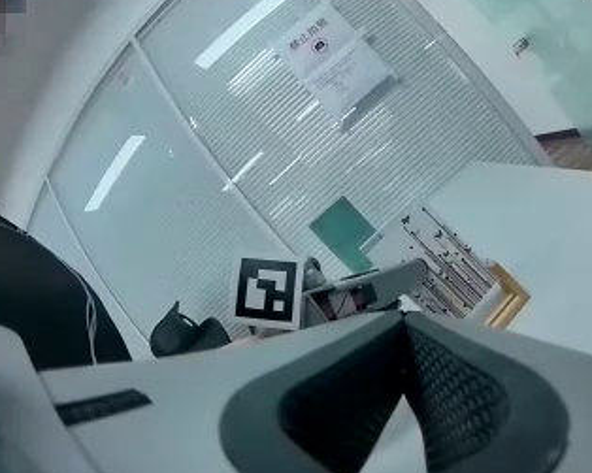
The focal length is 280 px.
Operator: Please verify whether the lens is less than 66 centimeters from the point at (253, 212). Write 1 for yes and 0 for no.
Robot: 0
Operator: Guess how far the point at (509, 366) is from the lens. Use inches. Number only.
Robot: 2.5
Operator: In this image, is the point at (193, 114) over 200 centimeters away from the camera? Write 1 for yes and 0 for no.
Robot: 0
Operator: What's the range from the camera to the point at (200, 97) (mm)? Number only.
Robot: 1327
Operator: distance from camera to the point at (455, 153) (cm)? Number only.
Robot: 100.7
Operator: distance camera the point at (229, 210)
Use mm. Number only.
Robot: 1398
